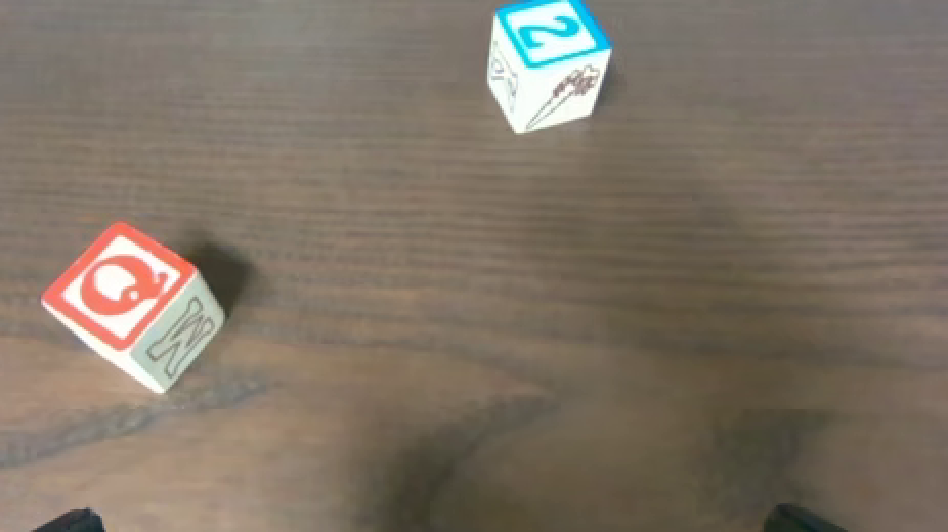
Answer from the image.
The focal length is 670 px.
What's the z-distance of the cube at (549, 50) from the camera?
Around 8.2 in
Please work out how wide the cube at (549, 50) is.
Around 1.7 in
Can I get the width of the block at (132, 299)?
Around 1.6 in
I want to know how far the cube at (549, 50) is from the block at (132, 299).
Around 5.7 in
